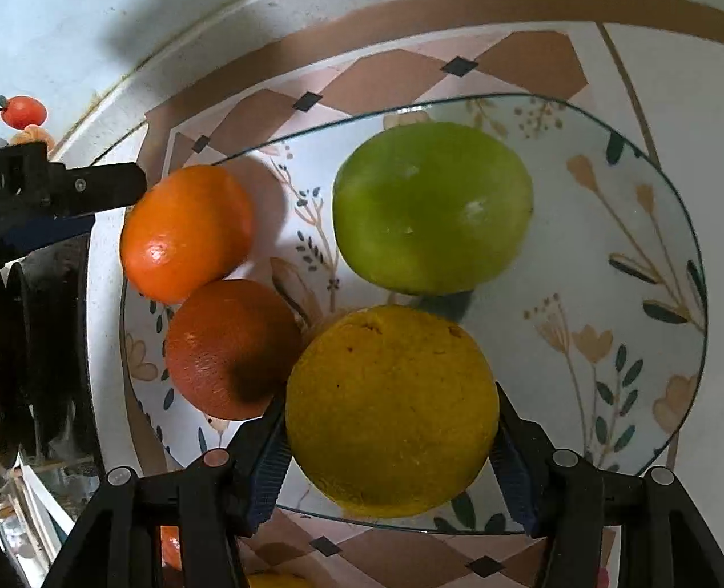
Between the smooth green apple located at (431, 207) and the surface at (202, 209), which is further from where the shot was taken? The surface at (202, 209)
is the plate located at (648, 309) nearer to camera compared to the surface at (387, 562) Yes
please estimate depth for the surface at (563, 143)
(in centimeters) Roughly 10.3 centimeters
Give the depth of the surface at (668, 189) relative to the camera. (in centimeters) Roughly 8.2 centimeters
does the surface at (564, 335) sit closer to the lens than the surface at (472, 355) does No
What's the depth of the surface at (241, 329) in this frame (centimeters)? Roughly 11.7 centimeters
